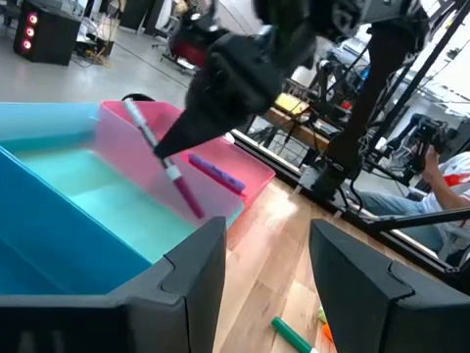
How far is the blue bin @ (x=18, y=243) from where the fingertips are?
approximately 25.0 cm
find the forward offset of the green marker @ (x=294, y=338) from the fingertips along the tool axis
approximately 15.0 cm
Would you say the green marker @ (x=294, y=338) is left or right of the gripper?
right
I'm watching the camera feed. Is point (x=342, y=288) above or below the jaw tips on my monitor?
below
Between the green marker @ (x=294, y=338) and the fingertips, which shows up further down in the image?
the green marker @ (x=294, y=338)
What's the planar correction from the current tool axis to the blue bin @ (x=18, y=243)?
left 19.8 cm, down 8.3 cm
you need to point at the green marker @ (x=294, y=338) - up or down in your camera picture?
down
